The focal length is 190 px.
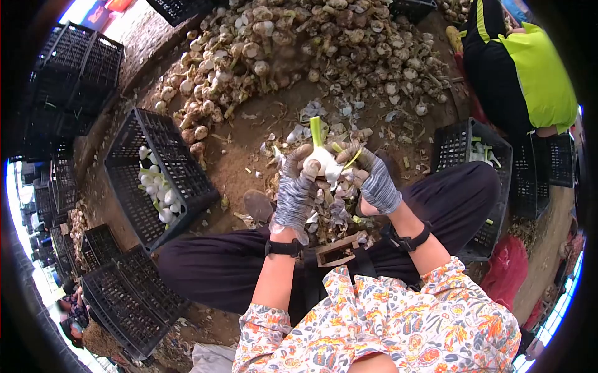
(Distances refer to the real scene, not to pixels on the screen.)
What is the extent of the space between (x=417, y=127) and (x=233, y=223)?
777 millimetres

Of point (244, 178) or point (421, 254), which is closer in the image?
point (421, 254)

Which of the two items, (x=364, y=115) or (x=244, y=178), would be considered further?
(x=244, y=178)

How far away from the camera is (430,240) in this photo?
290mm

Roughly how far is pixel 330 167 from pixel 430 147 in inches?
22.07

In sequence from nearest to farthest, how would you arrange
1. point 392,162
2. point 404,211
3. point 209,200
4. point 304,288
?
point 404,211, point 304,288, point 392,162, point 209,200

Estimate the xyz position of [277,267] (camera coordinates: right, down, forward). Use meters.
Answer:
(-0.037, 0.137, 0.316)

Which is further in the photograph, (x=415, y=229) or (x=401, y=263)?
(x=401, y=263)

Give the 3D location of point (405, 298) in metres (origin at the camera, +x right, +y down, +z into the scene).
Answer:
(0.170, 0.173, 0.230)

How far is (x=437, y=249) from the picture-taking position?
11.12 inches

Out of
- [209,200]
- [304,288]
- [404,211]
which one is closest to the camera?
[404,211]

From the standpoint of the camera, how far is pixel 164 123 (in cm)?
59.8

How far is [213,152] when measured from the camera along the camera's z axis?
26.53 inches

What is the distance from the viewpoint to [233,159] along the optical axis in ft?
2.19

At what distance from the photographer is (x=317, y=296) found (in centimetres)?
36.2

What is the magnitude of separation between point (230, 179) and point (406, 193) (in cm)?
58.5

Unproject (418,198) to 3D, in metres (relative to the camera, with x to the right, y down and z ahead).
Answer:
(0.294, 0.021, 0.403)

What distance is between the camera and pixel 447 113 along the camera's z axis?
548 millimetres

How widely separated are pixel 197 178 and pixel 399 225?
2.171 ft

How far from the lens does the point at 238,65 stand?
0.52m

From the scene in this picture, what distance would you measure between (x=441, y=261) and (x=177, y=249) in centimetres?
55.3

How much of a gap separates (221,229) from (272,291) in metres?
0.47

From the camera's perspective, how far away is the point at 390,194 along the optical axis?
0.916 feet
